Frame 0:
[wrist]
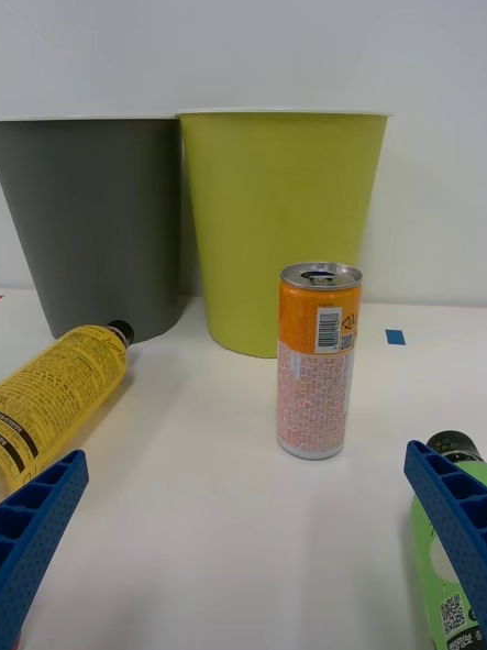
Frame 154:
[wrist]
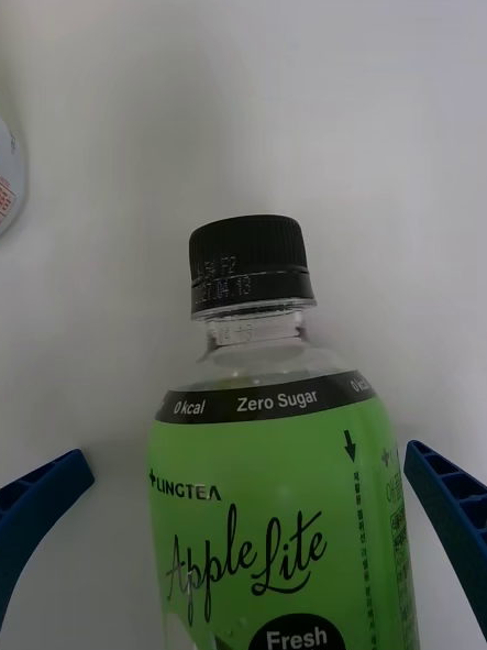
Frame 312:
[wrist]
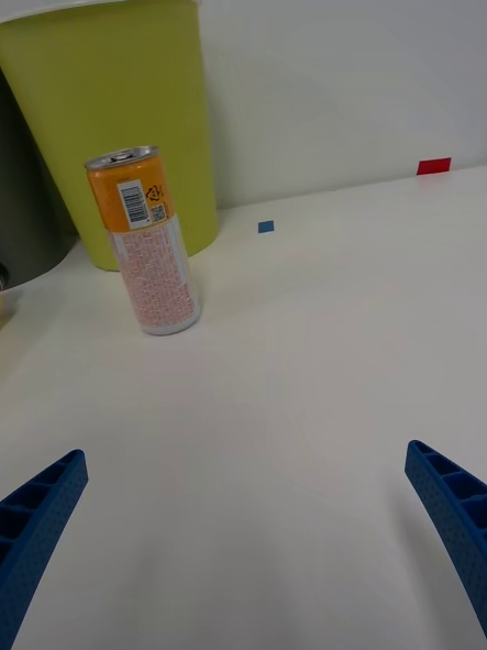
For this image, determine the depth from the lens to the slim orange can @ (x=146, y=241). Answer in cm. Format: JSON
{"result_cm": 30.0}

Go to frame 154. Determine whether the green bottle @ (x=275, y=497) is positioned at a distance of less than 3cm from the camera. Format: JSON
{"result": false}

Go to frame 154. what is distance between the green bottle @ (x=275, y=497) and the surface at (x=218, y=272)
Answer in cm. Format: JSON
{"result_cm": 5.1}

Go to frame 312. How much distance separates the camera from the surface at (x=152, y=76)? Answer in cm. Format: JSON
{"result_cm": 37.9}

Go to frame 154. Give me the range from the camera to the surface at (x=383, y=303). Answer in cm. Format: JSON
{"result_cm": 15.0}

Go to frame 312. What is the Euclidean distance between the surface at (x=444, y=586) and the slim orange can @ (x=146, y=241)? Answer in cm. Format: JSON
{"result_cm": 25.5}

